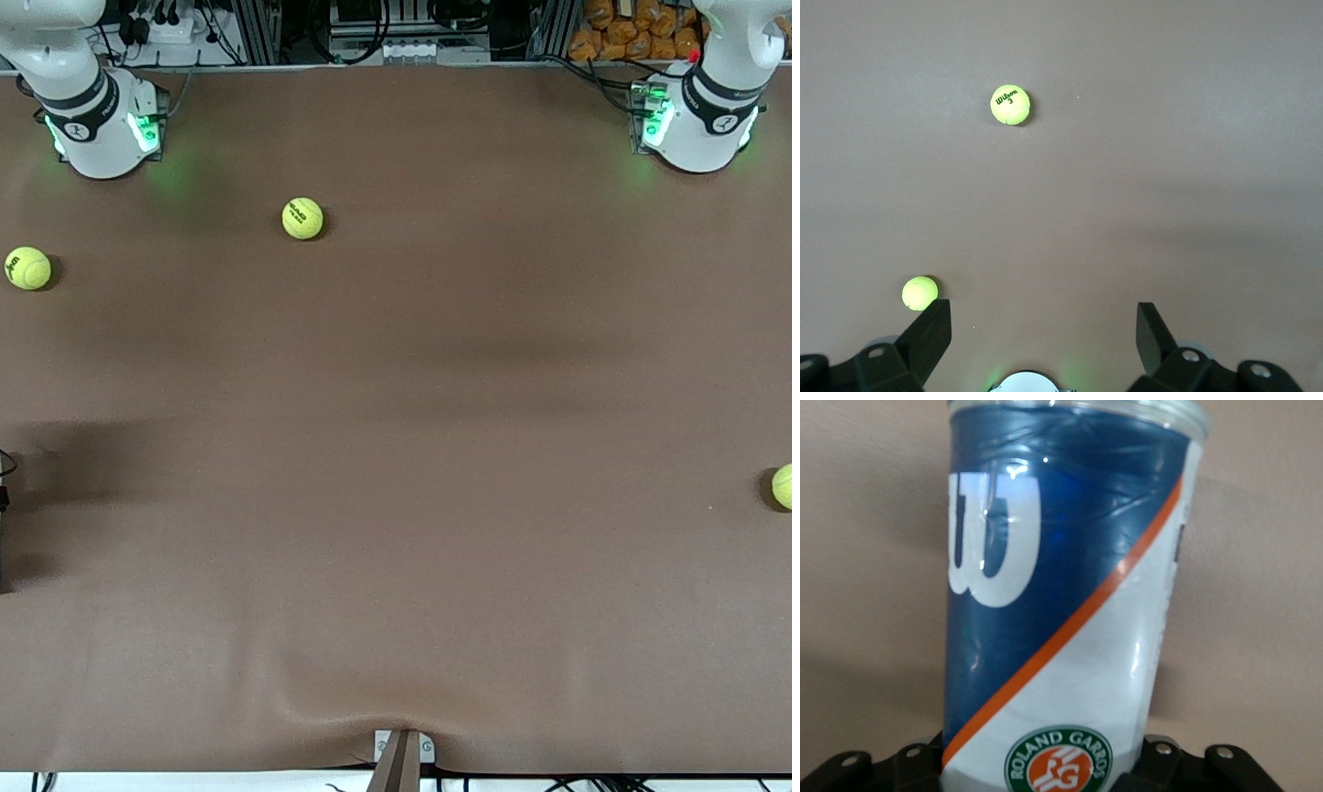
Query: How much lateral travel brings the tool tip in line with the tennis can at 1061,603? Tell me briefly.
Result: Maybe 1.0 centimetres right.
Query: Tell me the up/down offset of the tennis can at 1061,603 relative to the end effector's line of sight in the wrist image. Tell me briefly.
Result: It's 6.7 centimetres up.
